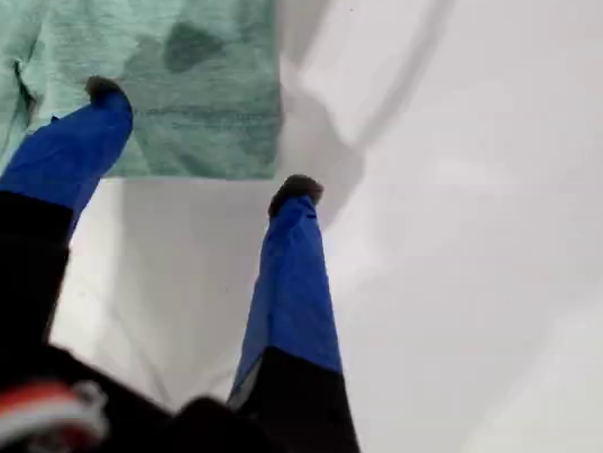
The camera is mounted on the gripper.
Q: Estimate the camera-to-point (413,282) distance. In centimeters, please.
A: About 23.5 centimetres
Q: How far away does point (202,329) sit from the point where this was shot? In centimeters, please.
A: About 26.4 centimetres
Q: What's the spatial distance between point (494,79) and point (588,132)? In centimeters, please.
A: About 3.8 centimetres
